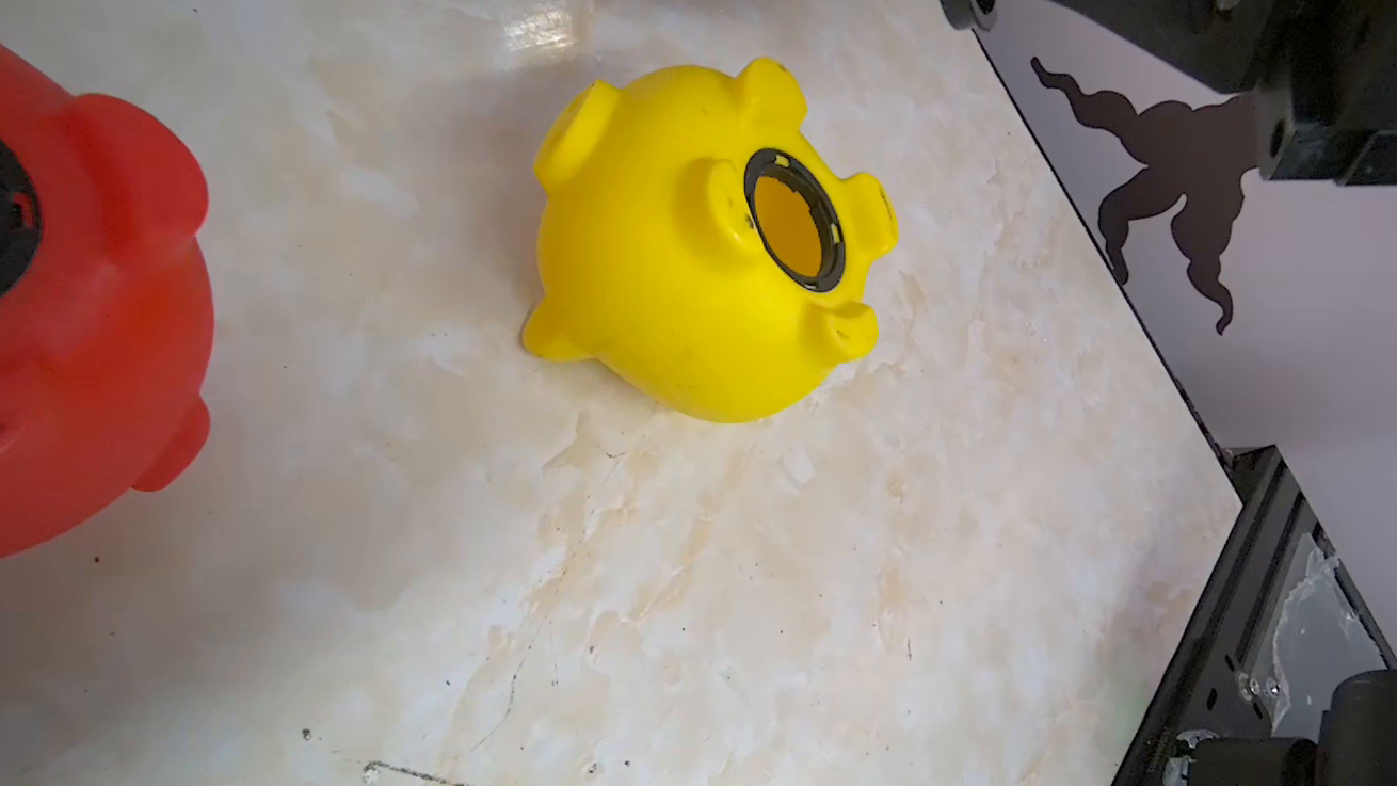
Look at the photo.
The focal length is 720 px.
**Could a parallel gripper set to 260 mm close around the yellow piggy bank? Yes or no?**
yes

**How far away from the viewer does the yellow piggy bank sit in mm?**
201 mm

